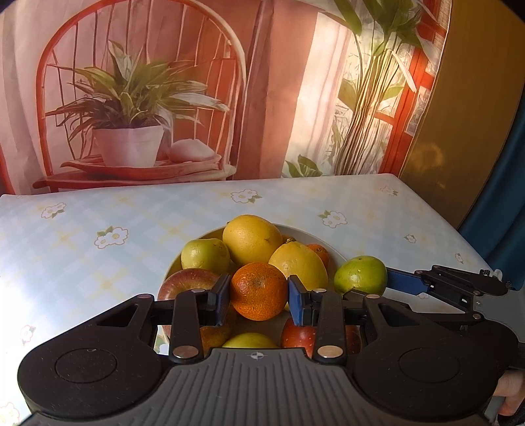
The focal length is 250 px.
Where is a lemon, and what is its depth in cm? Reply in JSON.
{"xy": [300, 262], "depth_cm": 18.2}
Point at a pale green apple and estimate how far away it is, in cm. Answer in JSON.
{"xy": [205, 256], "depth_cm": 19.4}
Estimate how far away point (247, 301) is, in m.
0.13
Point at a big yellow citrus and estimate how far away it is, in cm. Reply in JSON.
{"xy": [251, 239], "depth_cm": 21.2}
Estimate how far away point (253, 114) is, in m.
0.40
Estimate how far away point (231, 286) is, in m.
0.13
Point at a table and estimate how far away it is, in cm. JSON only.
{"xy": [98, 210], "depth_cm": 27.8}
